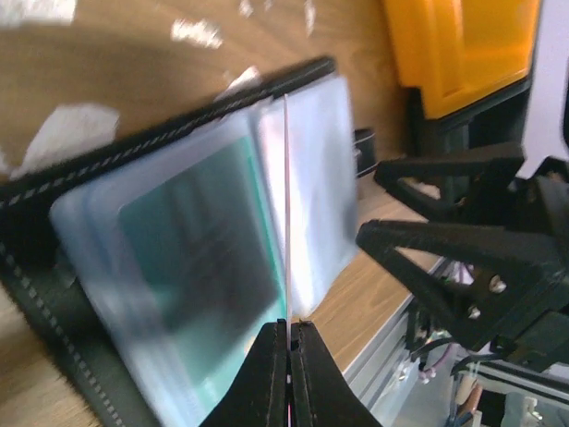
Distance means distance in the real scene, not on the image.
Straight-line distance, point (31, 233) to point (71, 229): 0.9 cm.
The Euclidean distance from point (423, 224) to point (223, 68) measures 10.7 cm.
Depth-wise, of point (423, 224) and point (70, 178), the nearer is point (70, 178).
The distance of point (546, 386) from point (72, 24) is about 85.7 cm.
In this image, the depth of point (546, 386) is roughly 65.3 cm.
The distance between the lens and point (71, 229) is 7.8 cm.
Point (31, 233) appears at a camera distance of 7.8 cm.
